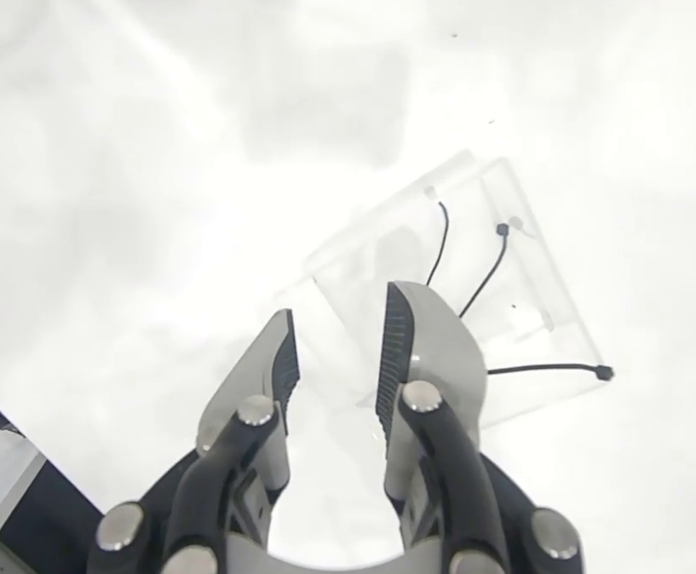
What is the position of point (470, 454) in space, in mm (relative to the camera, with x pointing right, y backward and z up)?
(24, -74, -34)

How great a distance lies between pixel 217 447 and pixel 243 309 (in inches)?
4.78

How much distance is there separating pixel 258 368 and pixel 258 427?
0.02 m

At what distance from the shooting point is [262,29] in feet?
0.50

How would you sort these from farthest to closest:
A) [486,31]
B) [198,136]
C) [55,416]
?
[55,416] > [198,136] > [486,31]

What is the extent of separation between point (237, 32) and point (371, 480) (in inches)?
9.23

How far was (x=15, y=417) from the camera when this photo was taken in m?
0.23

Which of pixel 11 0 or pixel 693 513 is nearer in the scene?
pixel 11 0

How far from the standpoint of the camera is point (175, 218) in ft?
0.59

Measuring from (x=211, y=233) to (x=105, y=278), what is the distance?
66mm

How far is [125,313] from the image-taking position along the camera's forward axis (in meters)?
0.20

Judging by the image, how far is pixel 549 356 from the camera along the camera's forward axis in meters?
0.18

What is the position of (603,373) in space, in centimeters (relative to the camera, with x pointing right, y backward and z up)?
(12.2, -18.2, -4.2)

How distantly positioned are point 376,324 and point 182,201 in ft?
0.36

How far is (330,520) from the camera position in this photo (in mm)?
236

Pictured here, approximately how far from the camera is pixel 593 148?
0.15 meters

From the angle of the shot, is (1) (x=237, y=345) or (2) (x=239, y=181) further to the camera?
(1) (x=237, y=345)

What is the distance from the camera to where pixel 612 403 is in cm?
18.8

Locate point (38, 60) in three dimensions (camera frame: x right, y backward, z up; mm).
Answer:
(-131, -163, 95)

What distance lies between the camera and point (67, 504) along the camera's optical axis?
497 mm

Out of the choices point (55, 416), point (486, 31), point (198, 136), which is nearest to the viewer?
point (486, 31)

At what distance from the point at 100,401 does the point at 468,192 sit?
0.776 feet

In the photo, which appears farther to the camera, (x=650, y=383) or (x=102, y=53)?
(x=650, y=383)
